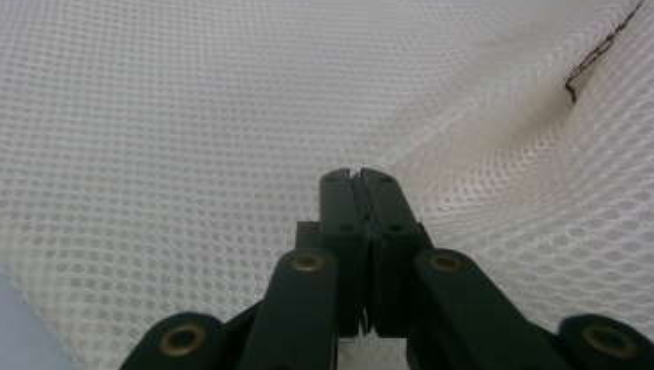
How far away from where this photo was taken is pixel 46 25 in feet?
0.560

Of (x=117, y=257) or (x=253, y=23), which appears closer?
(x=117, y=257)

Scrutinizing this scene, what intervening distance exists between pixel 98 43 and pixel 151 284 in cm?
12.9

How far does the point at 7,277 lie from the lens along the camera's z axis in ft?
0.354

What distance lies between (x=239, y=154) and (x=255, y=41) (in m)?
0.070

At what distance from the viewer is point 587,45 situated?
0.174m

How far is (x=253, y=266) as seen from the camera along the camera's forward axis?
0.115m

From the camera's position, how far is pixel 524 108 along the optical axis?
16.7cm

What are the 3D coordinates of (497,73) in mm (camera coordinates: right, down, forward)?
(77, -51, 174)

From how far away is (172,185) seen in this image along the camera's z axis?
0.131 meters

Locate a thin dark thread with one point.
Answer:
(598, 52)

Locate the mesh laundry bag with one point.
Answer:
(235, 89)

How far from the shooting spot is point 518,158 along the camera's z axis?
160 millimetres

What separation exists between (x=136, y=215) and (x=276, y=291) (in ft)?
0.250

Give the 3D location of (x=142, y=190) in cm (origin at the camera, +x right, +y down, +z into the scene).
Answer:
(-6.2, 0.2, 12.7)

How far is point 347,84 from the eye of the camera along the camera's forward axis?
0.170 metres

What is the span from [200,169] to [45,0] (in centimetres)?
12.8

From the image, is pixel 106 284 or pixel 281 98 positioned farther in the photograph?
pixel 281 98
